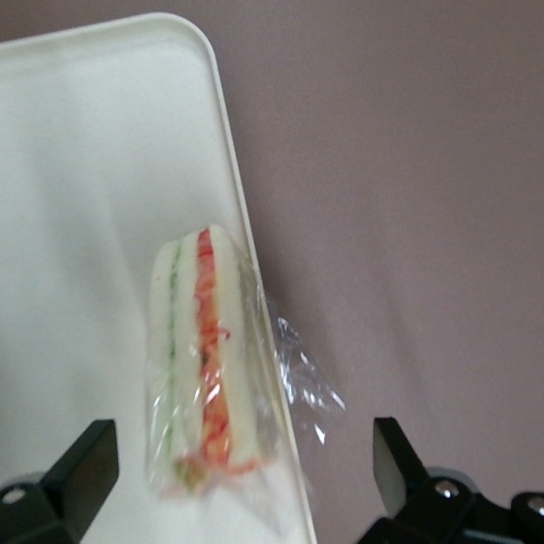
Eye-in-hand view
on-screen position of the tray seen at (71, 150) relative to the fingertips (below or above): above
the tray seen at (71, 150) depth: 265 millimetres
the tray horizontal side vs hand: left
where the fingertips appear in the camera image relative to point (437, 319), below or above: below
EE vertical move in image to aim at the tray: up
